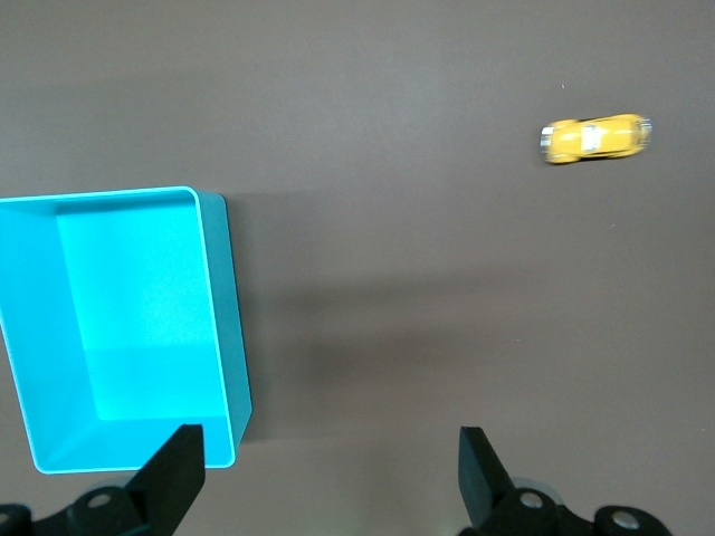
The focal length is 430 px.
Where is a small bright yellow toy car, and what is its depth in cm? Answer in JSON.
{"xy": [594, 139], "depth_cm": 49.5}
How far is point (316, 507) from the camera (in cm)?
62.2
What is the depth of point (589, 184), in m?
0.516
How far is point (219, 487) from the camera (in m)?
0.621
